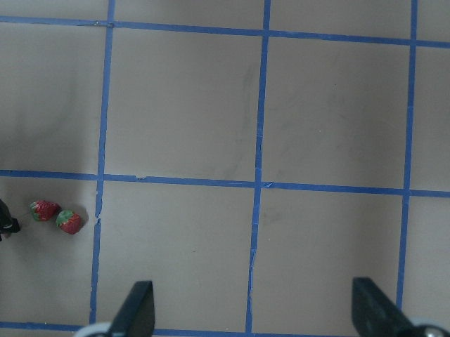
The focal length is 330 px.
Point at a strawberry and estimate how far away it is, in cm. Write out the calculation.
Pixel: (44, 210)
Edges: (45, 201), (45, 220)
Size in the image = 220 - 201 = 19 px
Real size ≈ 2.9 cm
Distance = focal length × real size / size in the image = 330 × 2.9 / 19 = 50.4 cm
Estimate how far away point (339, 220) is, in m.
0.512
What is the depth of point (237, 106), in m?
0.510
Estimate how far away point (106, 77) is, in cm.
50.5
